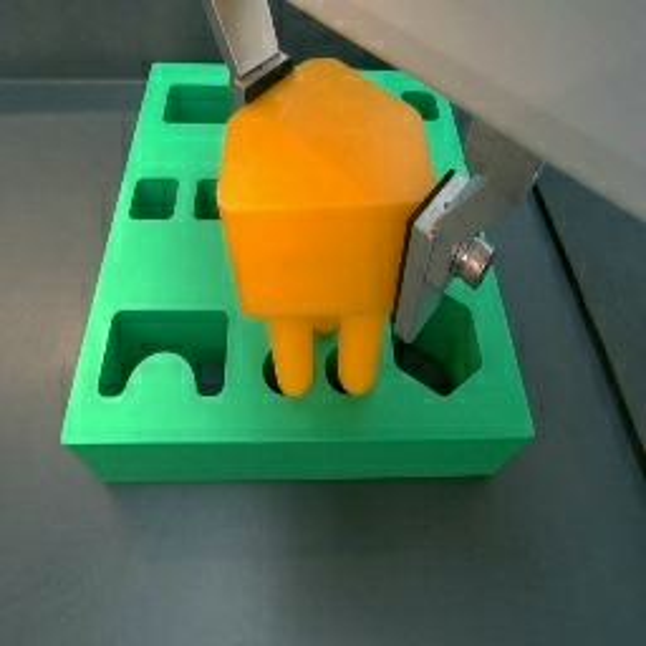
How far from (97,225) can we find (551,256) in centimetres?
35.2

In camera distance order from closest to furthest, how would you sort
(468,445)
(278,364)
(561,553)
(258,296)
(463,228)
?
(463,228), (258,296), (278,364), (468,445), (561,553)

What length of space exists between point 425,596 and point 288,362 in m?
0.125

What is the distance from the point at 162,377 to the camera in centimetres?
19.4

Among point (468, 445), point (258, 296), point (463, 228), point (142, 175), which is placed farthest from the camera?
point (142, 175)

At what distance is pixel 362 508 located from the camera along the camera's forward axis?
8.78 inches

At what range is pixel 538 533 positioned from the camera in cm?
22.3

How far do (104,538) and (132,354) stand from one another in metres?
0.076

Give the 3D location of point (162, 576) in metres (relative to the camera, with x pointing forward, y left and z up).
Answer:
(0.202, 0.079, -0.099)

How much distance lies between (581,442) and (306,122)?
23.7 cm

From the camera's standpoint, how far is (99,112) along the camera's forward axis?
34.9 cm

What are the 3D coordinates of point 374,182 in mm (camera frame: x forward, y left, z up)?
(106, -16, 28)

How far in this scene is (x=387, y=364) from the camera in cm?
20.4

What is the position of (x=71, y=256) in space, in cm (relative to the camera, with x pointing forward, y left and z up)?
(28.2, 17.6, 3.6)

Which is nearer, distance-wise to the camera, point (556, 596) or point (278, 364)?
point (278, 364)

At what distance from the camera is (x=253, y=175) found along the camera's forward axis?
0.109 meters

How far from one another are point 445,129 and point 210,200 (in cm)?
17.1

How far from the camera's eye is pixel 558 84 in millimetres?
55

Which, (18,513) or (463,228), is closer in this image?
(463,228)

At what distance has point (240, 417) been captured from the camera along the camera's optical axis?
0.618 feet

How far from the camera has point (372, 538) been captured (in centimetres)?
21.7

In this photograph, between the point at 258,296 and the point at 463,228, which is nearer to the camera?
the point at 463,228

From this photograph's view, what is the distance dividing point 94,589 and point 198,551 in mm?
52
